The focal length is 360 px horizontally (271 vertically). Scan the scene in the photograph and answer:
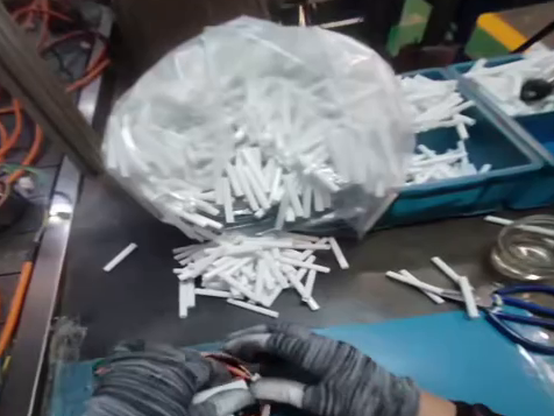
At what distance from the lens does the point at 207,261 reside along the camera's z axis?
0.41m

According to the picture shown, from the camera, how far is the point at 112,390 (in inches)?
8.11

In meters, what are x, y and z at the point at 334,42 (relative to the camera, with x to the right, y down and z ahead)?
(0.050, -0.199, 0.413)

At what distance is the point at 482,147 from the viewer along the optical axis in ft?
1.83

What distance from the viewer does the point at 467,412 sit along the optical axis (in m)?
0.23

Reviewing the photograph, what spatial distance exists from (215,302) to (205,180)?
18.5 centimetres

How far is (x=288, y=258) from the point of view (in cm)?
43.4

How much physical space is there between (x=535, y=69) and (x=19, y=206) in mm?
790

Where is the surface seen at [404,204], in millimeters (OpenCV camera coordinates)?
(147, -1, 460)

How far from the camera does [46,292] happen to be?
0.45 m

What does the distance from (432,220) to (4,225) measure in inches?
25.19

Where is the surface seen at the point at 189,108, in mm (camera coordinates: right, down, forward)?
(-89, -125, 394)

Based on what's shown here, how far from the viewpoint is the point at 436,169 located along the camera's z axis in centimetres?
50.6

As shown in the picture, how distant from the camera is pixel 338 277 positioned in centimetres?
43.3

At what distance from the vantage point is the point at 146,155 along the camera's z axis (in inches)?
14.27
